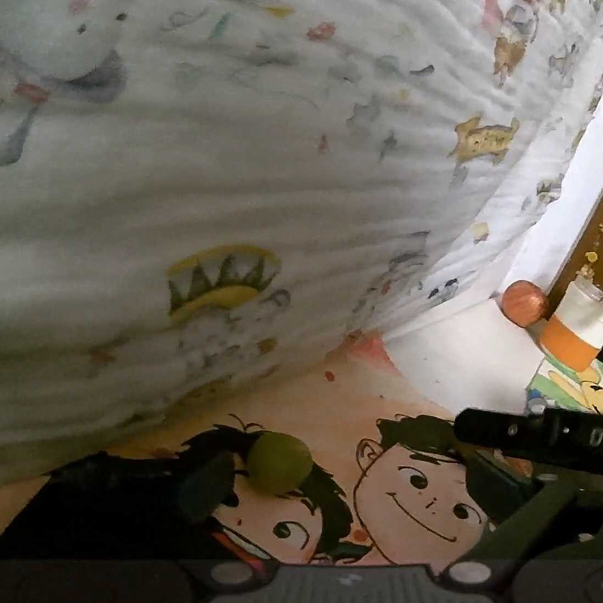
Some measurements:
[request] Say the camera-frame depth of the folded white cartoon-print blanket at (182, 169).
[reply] approx. 7.2 cm
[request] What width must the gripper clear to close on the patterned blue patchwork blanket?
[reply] no patterned blue patchwork blanket visible
